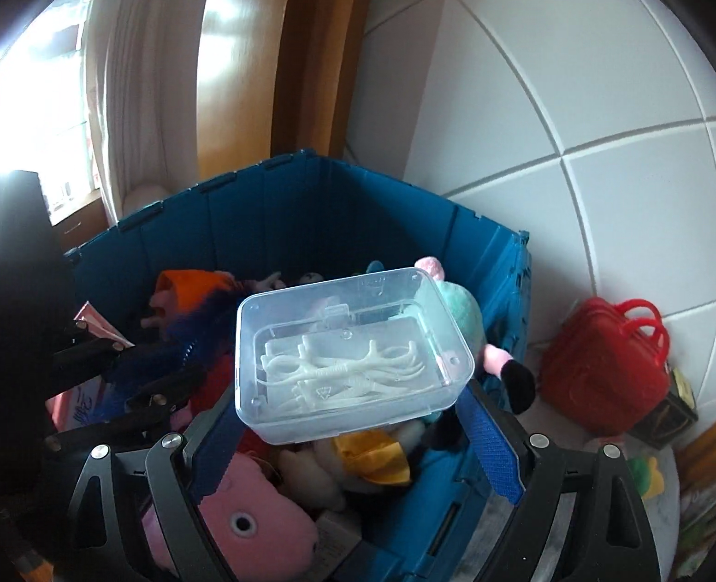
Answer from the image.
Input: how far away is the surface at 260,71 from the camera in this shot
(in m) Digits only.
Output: 0.428
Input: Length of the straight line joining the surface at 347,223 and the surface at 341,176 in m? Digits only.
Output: 0.089
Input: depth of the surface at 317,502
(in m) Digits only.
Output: 0.167
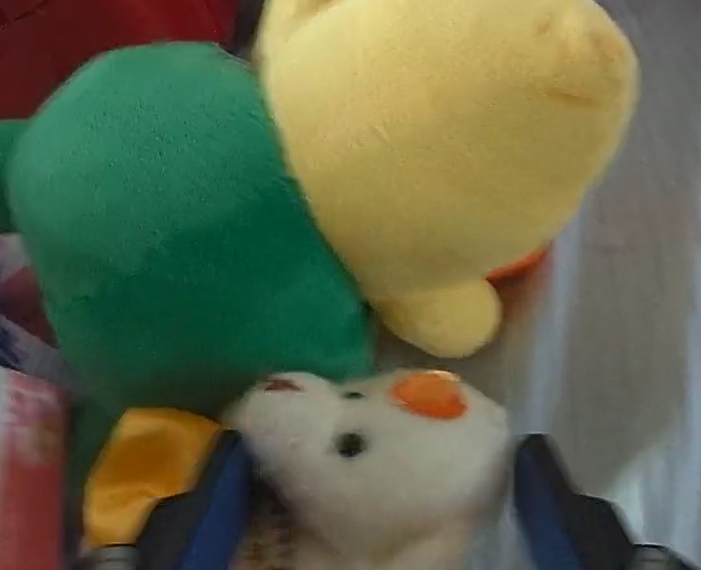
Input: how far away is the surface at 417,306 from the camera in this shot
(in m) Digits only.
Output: 0.164
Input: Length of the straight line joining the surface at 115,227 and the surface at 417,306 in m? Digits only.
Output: 0.083
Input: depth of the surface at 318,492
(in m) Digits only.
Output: 0.106
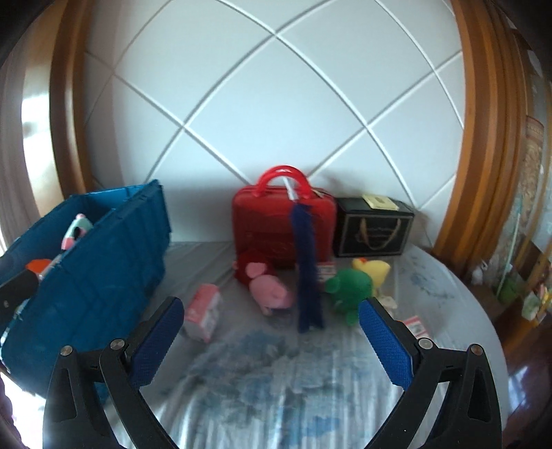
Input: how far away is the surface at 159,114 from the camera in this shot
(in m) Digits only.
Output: 0.553
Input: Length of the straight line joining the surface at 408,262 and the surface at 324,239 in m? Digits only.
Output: 0.377
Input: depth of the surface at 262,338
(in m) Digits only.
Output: 0.454
